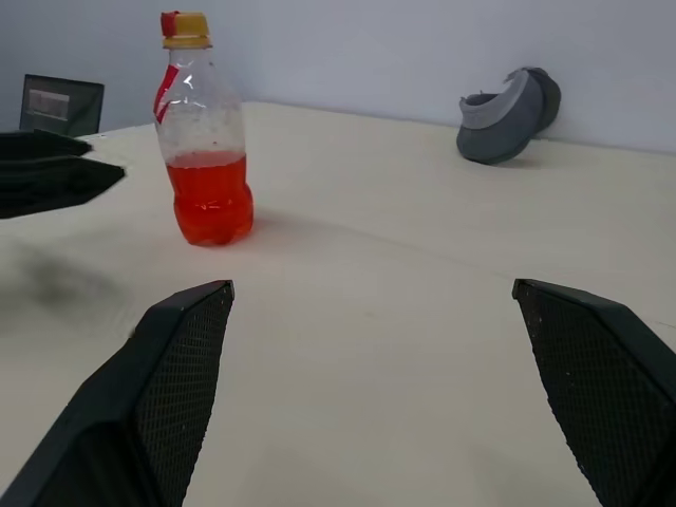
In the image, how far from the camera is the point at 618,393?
0.066 m

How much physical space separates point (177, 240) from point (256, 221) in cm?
6.9

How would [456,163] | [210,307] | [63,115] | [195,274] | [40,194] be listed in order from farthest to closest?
[63,115] → [456,163] → [195,274] → [40,194] → [210,307]

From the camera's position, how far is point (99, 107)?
0.785 m

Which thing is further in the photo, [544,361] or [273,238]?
[273,238]

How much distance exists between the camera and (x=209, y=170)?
0.302 metres

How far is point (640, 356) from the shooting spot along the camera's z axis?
0.064 metres

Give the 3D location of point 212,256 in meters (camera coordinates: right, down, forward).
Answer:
(-0.094, 0.003, 0.329)

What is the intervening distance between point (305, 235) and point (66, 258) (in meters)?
0.189

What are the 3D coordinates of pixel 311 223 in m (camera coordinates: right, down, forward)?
(-0.019, -0.025, 0.373)

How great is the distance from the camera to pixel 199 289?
9.0cm

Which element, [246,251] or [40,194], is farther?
[246,251]

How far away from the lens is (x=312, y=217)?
38.5cm

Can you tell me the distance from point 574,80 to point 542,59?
1.96 inches

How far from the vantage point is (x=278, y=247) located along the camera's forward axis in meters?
0.339

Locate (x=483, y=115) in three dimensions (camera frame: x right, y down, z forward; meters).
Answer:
(0.176, -0.159, 0.485)

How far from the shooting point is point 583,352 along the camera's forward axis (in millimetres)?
76

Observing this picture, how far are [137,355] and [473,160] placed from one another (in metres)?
0.506

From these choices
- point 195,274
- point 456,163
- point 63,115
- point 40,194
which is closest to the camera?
point 40,194

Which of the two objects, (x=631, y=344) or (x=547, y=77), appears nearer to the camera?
(x=631, y=344)

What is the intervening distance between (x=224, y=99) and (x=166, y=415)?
0.878 ft

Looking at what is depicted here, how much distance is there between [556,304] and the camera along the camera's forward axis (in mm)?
85
